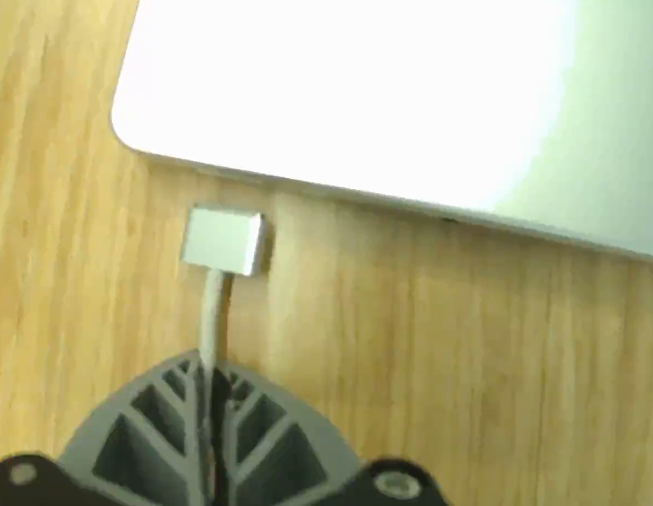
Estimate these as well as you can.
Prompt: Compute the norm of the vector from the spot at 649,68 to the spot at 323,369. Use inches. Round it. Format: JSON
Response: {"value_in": 4}

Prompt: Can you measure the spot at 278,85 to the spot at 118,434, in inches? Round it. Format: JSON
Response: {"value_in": 3}

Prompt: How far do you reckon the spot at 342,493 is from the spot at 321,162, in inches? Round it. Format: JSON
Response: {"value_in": 2}

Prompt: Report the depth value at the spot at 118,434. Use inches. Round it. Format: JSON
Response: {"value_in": 3}

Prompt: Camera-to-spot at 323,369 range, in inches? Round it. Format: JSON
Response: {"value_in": 5}

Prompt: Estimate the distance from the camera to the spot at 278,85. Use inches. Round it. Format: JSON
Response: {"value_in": 4}

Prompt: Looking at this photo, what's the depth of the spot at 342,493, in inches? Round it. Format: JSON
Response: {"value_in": 3}

